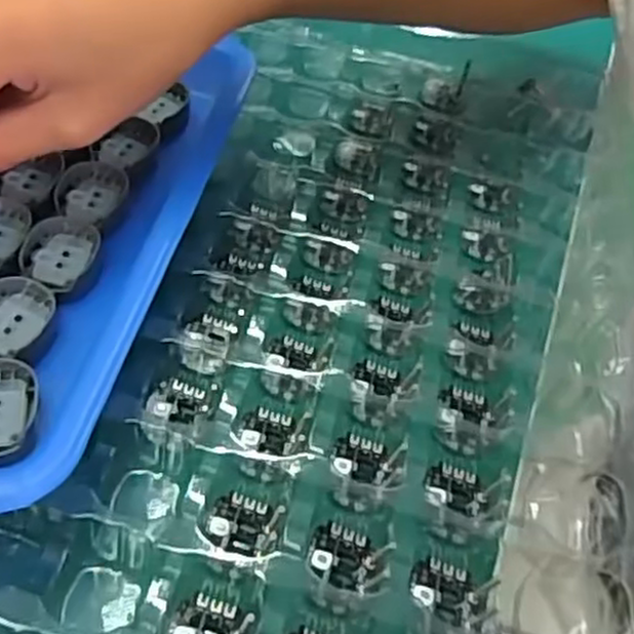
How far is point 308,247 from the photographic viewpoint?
309mm

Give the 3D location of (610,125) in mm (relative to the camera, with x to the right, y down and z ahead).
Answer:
(148, -100, 379)

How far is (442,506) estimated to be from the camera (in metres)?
0.260

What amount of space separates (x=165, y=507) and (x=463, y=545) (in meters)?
0.094

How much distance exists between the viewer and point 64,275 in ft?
0.817

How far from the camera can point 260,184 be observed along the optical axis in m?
0.328

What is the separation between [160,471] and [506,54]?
0.267 meters

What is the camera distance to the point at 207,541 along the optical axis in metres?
0.240

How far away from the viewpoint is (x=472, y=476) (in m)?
0.267

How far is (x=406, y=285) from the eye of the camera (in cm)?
31.0

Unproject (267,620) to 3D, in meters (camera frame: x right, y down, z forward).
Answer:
(-0.015, 0.079, 0.217)

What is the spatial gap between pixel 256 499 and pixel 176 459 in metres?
0.029

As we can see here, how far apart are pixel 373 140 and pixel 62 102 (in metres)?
0.183

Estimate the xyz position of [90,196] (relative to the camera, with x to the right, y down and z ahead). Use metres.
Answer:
(-0.085, -0.046, 0.269)

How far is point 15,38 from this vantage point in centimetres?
19.0

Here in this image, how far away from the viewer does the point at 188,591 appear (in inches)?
9.07
